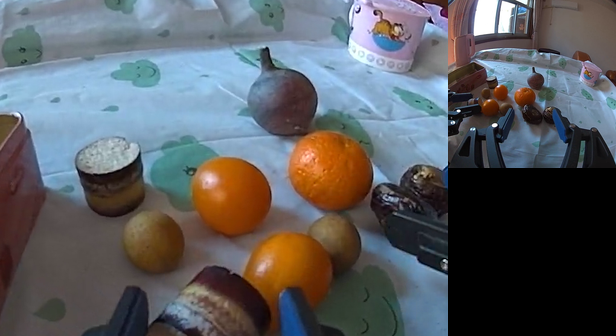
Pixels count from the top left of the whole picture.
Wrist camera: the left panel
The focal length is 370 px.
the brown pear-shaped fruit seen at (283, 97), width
4.6 cm
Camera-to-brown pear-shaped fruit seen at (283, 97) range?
22.4 cm
